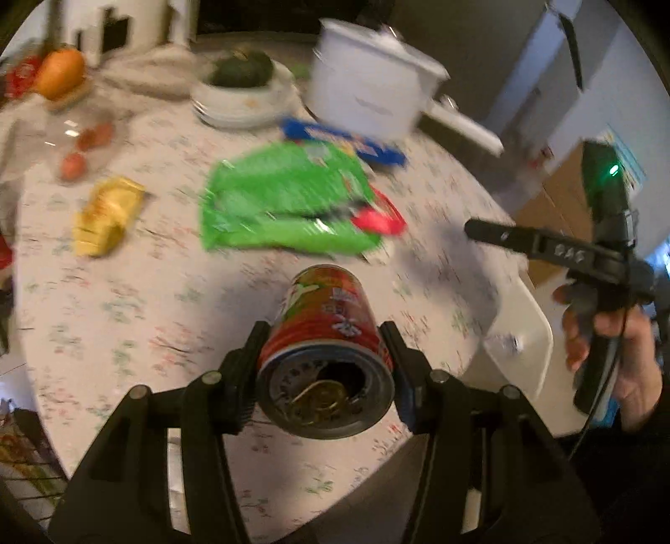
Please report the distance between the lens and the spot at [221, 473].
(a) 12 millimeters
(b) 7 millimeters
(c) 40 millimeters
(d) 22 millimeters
(c) 40 millimeters
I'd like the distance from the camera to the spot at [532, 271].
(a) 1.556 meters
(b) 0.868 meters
(b) 0.868 meters
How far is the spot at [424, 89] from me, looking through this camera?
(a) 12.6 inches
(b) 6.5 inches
(a) 12.6 inches
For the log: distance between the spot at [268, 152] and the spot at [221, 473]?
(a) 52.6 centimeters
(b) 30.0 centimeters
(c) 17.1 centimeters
(b) 30.0 centimeters
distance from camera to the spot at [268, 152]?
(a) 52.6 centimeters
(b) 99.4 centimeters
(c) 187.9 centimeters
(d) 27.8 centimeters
(d) 27.8 centimeters
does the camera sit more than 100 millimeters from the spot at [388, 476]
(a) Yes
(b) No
(a) Yes
